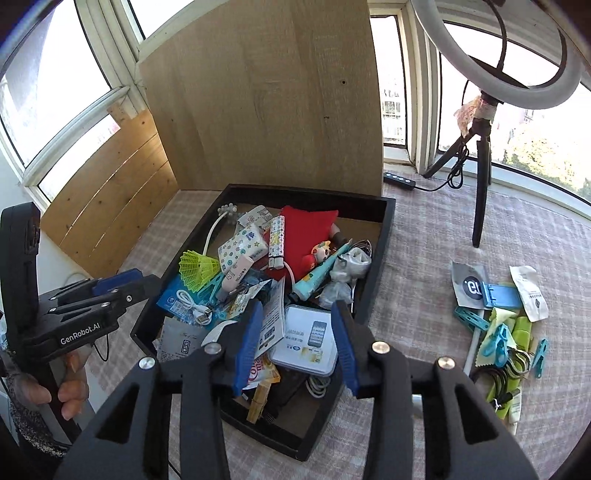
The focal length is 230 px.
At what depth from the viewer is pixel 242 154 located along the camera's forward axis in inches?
16.46

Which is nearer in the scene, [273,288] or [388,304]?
[388,304]

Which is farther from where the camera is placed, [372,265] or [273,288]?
[273,288]

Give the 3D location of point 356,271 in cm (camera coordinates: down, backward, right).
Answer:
(2.9, -25.7, 7.0)

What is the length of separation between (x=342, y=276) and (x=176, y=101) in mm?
502

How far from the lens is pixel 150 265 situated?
1.427ft

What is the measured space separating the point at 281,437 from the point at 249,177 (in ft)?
1.47

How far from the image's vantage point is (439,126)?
1.077ft

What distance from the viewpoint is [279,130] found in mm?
350

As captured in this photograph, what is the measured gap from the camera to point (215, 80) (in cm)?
32.0

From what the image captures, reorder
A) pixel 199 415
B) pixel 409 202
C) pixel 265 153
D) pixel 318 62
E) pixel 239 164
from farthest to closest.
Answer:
pixel 239 164 → pixel 265 153 → pixel 409 202 → pixel 318 62 → pixel 199 415

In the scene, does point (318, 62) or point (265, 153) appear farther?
point (265, 153)

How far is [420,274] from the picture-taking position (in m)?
0.28

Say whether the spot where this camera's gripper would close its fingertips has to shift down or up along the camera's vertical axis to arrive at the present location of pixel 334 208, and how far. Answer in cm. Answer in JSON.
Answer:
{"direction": "up", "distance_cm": 9.8}

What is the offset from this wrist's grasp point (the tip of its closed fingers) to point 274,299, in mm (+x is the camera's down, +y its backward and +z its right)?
(26, -135, -27)

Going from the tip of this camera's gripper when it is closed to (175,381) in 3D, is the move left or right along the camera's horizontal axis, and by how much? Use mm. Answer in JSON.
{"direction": "left", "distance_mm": 43}

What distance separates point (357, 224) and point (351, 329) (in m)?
0.28

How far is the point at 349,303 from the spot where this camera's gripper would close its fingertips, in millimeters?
133

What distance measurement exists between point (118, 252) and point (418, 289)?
663 mm

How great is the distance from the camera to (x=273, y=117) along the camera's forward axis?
337 millimetres

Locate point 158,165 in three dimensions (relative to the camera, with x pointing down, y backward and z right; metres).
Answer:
(-0.233, -0.538, -0.398)

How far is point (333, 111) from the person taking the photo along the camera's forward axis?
0.29 m

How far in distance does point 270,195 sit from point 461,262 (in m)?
0.34

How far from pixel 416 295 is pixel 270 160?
1.089 feet

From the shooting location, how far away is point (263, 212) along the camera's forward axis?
15.07 inches

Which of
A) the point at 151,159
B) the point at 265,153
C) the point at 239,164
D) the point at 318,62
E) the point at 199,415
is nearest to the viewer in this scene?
the point at 199,415

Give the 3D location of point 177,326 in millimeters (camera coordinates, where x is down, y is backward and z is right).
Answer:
(103, -251, -152)
